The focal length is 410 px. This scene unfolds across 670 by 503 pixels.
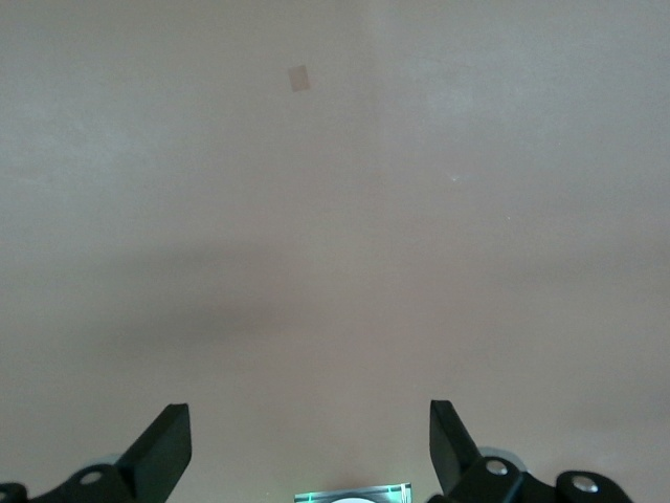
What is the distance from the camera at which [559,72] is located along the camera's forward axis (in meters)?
0.529

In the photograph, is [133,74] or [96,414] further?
[96,414]

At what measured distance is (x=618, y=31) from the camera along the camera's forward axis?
1.702ft

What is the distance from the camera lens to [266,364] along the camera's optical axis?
2.035 ft

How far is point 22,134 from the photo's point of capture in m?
0.536

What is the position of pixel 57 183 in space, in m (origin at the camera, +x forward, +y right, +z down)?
(0.551, -0.385, -0.099)

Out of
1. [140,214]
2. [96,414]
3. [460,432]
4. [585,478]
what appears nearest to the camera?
[585,478]

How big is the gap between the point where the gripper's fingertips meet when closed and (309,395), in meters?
0.497

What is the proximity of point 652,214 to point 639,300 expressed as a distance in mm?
130

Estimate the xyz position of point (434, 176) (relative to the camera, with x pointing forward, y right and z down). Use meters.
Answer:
(0.558, 0.133, -0.109)

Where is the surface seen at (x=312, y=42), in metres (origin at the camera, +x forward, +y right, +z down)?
(0.515, -0.033, -0.273)

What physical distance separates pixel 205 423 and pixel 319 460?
19.5cm

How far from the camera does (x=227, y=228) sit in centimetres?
57.0

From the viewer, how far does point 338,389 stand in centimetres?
63.3

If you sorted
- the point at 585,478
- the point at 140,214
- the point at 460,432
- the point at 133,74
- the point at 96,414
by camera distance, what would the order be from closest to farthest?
the point at 585,478 → the point at 460,432 → the point at 133,74 → the point at 140,214 → the point at 96,414

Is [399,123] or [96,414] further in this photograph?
[96,414]

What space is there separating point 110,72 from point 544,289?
0.671 meters

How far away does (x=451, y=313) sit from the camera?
607mm

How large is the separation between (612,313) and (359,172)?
441 mm

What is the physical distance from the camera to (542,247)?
0.585 metres

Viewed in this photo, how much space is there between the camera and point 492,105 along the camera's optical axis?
53.7 centimetres

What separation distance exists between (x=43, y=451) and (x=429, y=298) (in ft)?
2.173

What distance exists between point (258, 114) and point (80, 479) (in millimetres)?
498

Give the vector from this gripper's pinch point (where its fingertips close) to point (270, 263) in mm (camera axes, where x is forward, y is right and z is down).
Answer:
(419, -87, -51)

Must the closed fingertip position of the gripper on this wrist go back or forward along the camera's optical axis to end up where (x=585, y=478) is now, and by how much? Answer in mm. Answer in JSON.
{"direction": "back", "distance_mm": 69}

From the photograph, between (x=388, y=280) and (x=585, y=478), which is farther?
(x=388, y=280)

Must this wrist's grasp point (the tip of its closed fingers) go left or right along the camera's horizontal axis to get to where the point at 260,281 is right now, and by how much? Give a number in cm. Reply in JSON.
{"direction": "left", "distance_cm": 10.3}
